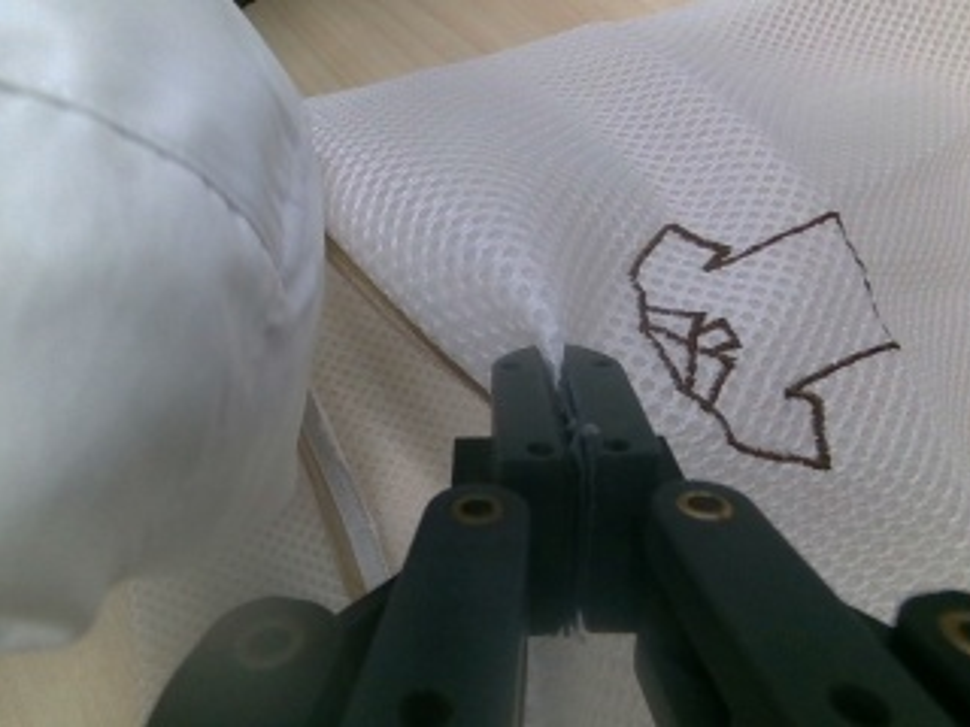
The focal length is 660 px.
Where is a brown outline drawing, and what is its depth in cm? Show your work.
Location: (719, 325)
Endpoints: (726, 246), (833, 460)
Size in the image = √((833 − 726)² + (460 − 246)²) = 239 px
Actual size ≈ 6.5 cm
Distance from the camera = focal length × actual size / size in the image = 660 × 6.5 / 239 = 17.9 cm
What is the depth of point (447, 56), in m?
0.28
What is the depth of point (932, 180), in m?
0.22
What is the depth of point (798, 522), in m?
0.16
